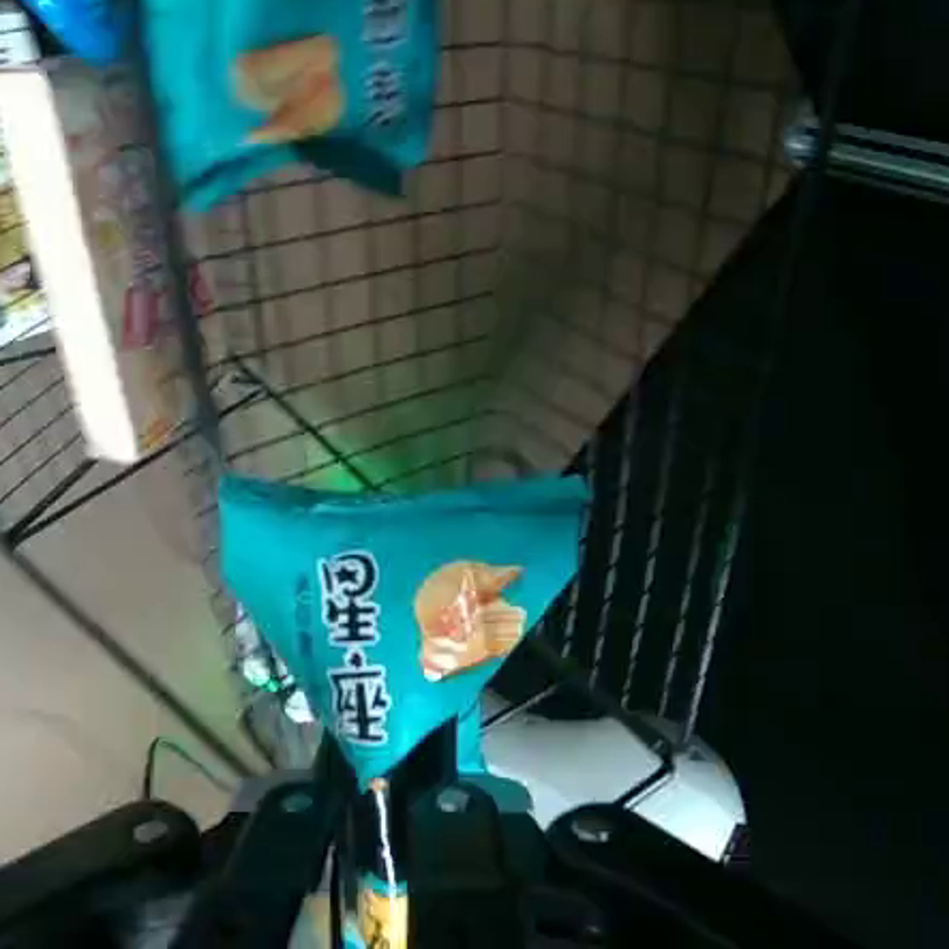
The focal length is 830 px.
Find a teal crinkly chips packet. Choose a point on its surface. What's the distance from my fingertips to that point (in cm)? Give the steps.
Where the fingertips would meet: at (398, 729), depth ≈ 15.6 cm
Teal crinkly chips packet: at (390, 600), depth ≈ 11.7 cm
Ahead = object depth - fingertip depth = 11.7 - 15.6 = -3.9 cm
Right of the fingertips ≈ 0.1 cm
Down from the fingertips ≈ -3.2 cm
Total distance = √(ahead² + right² + down²) = √((-3.9)² + 0.1² + (-3.2)²) = 5.0 cm
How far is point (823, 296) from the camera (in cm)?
79.6
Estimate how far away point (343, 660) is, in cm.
11.7
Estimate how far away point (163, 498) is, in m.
0.608
